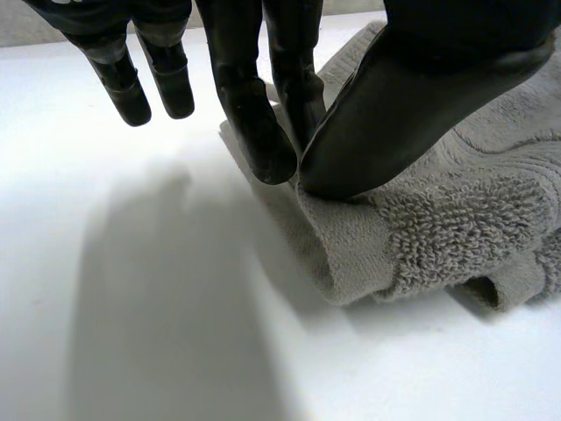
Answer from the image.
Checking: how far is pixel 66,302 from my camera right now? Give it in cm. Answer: around 23.0 centimeters
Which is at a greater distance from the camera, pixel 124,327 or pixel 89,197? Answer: pixel 89,197
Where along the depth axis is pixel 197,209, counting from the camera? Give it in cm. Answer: around 29.4 centimeters
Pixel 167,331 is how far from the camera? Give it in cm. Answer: around 22.1 centimeters
